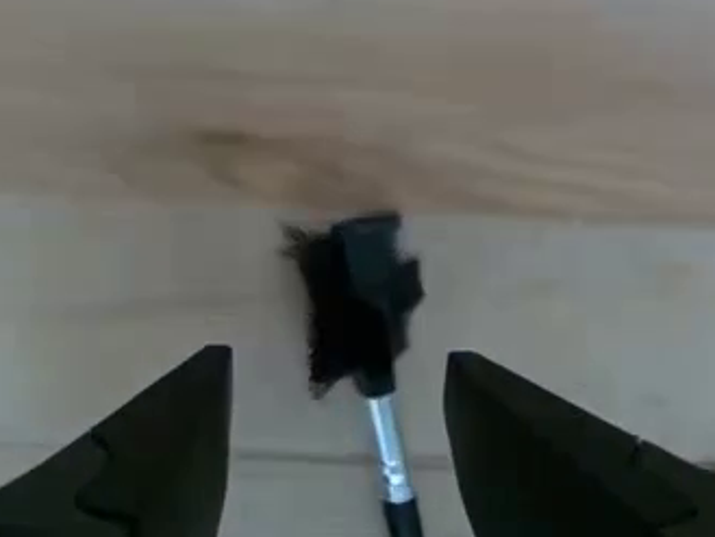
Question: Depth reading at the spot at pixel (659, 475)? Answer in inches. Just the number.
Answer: 2.8

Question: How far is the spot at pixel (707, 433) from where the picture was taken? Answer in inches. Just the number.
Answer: 5.6

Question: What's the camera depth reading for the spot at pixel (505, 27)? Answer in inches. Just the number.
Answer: 4.6

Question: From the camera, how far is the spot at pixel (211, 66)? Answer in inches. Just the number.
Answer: 4.3

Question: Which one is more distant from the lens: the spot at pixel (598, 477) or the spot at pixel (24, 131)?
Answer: spot at pixel (24, 131)

